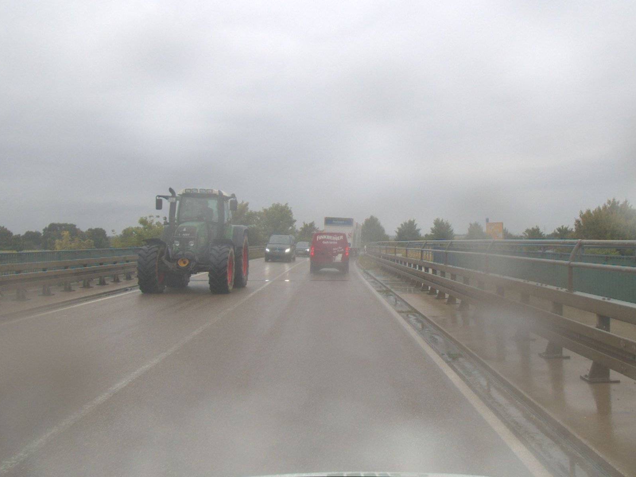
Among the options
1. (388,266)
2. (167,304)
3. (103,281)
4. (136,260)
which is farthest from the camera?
(388,266)

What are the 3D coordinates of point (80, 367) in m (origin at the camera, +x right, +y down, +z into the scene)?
(-2.71, 1.41, 7.48)

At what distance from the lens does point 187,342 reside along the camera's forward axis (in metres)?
9.09

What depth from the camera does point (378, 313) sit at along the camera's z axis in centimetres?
1311

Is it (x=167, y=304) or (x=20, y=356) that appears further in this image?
(x=167, y=304)

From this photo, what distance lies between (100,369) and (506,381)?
14.6ft

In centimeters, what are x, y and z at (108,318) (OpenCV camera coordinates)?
(-383, 140, 1194)

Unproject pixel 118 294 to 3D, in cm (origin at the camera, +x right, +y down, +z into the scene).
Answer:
(-531, 143, 1731)

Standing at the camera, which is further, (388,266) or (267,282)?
(388,266)

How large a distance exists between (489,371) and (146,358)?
417 cm

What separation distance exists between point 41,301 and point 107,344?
618cm

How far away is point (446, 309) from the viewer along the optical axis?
507 inches

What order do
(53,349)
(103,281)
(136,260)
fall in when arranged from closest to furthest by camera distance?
(53,349) < (103,281) < (136,260)

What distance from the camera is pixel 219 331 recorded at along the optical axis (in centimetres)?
1028

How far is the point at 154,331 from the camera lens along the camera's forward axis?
10.2m

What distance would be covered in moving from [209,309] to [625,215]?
6662 cm

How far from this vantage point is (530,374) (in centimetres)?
680

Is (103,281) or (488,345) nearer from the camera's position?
(488,345)

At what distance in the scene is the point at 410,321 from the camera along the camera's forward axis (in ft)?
39.4

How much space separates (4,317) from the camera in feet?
40.1

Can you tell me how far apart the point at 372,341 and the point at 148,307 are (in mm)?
6535

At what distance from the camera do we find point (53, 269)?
18.7 m

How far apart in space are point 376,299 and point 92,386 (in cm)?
1041
